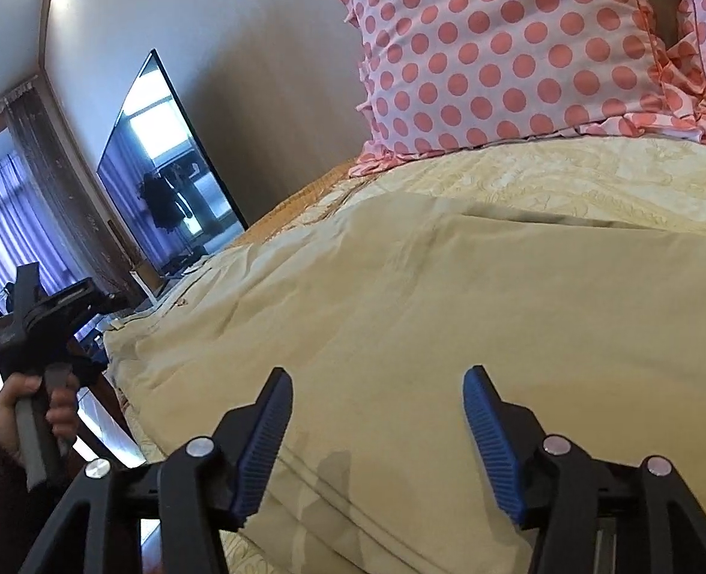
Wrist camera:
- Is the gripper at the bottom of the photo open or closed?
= It's open.
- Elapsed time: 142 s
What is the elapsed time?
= The elapsed time is 142 seconds.
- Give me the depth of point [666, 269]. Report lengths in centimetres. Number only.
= 13.0
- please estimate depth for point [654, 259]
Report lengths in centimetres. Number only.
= 13.9
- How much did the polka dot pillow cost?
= I can't tell the pillow's price from a photo.
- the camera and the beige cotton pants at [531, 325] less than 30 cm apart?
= yes
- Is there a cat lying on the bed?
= No, there isn't.
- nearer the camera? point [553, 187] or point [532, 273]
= point [532, 273]
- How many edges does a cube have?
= 12 edges.
